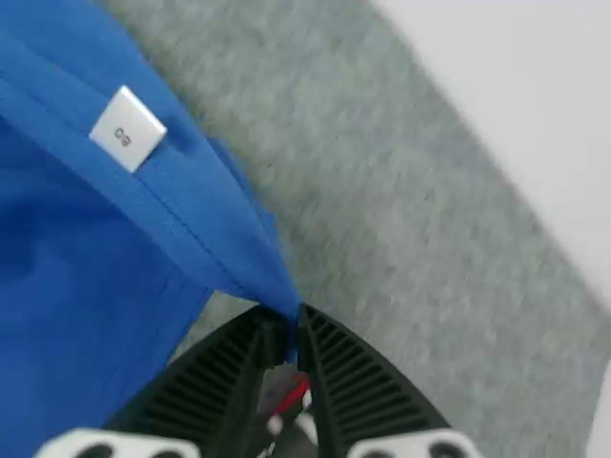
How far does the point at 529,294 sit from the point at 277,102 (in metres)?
0.29

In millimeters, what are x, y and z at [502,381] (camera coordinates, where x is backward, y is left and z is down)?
(-361, -156, 127)

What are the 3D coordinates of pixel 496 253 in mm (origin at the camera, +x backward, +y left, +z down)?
(-365, -153, 20)

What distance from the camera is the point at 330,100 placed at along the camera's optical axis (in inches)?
10.77

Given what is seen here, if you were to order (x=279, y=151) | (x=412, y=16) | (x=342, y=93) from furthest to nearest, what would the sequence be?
(x=412, y=16) → (x=342, y=93) → (x=279, y=151)

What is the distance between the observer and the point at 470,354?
1.111 feet

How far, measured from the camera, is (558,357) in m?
0.41

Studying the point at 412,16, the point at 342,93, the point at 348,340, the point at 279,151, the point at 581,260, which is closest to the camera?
the point at 348,340

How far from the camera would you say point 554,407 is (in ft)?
1.32

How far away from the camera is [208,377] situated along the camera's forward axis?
0.09 meters

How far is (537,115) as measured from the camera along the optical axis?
12.47 inches

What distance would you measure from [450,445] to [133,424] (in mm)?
57

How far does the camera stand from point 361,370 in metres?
0.10

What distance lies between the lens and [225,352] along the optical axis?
0.341 feet

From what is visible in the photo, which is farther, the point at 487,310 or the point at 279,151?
the point at 487,310

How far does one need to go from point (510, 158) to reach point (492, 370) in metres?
0.17

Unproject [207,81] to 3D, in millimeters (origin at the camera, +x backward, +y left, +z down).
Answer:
(-226, 56, -78)

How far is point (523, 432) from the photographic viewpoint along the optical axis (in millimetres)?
375

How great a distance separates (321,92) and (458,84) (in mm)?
125

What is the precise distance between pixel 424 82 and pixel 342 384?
286 millimetres

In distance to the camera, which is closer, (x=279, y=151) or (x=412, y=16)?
(x=279, y=151)

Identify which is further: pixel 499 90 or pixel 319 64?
pixel 499 90

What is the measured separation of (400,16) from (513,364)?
296mm
